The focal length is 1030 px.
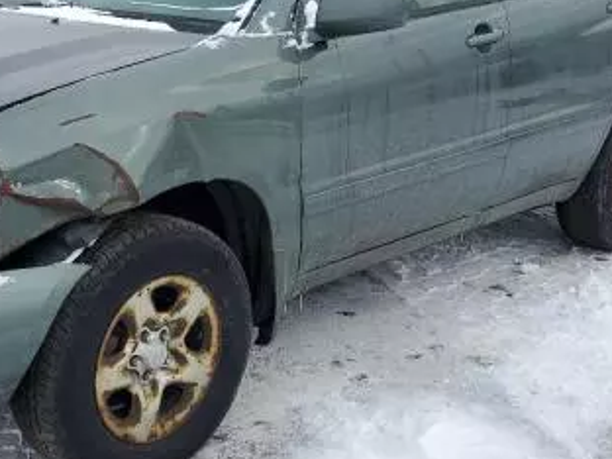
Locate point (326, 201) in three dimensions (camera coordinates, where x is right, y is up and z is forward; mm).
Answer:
(62, 90, 3249)

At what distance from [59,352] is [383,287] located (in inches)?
83.5

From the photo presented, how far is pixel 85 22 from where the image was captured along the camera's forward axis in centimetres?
321

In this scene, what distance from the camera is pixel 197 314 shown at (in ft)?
9.57

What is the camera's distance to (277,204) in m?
3.09

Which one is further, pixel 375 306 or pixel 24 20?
pixel 375 306

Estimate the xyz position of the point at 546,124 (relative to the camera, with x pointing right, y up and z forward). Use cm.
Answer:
(93, 41, 416)

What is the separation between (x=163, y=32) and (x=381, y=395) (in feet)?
4.56

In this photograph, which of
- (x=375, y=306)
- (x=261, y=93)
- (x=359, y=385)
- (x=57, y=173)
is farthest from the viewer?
(x=375, y=306)

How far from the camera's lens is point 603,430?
3352mm

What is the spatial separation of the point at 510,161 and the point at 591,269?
0.96m

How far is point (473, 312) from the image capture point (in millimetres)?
4214

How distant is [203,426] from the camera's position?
301cm

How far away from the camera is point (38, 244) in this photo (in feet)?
8.26

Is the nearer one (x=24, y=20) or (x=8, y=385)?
(x=8, y=385)

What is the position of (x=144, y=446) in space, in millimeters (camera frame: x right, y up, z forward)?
(-448, -599, 2850)

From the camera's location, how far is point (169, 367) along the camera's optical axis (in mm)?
2884

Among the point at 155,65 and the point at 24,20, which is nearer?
the point at 155,65

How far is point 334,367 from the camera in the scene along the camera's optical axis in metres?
3.68

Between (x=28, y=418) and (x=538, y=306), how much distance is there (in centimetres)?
235

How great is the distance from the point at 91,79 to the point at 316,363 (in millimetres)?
1489

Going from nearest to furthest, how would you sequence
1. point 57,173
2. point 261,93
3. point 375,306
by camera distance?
point 57,173 → point 261,93 → point 375,306

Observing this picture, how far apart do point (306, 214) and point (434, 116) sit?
68 centimetres
